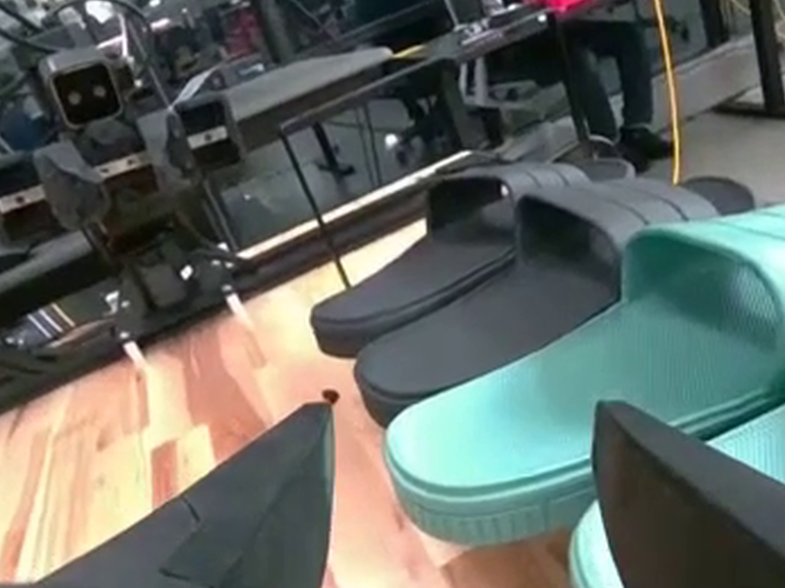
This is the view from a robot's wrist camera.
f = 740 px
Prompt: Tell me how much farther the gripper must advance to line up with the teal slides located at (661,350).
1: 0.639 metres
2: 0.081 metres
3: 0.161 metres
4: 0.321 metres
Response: 3

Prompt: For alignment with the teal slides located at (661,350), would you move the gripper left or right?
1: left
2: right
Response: 2

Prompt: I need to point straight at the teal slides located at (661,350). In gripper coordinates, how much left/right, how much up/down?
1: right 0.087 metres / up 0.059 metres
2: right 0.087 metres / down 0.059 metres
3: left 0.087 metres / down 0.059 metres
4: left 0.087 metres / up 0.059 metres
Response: 2

